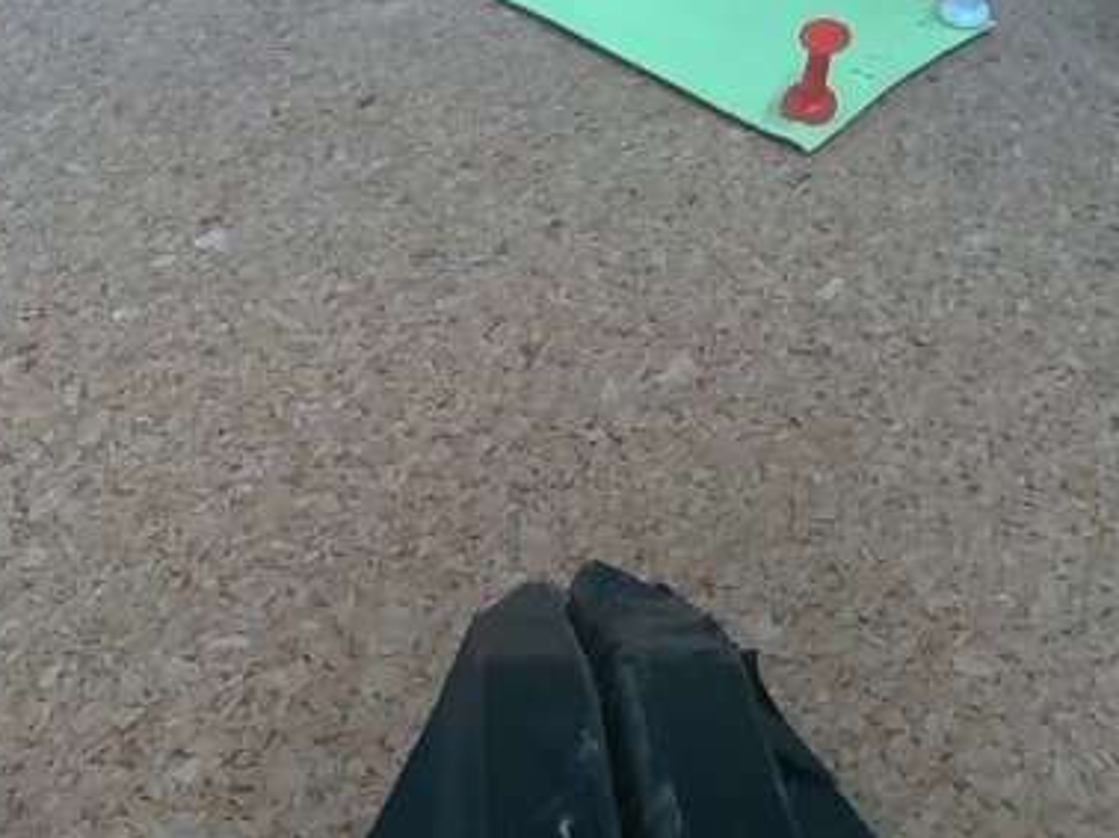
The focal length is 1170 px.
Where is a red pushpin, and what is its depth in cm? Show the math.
Position in the image: (812, 105)
Edges: (805, 123), (827, 19)
Size in pixels = √((827 − 805)² + (123 − 19)²) = 106 px
Actual size ≈ 1.5 cm
Depth = focal length × actual size ÷ size in pixels = 1170 × 1.5 ÷ 106 = 16.6 cm
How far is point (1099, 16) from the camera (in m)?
0.188
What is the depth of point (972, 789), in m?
0.097
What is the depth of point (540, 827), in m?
0.062
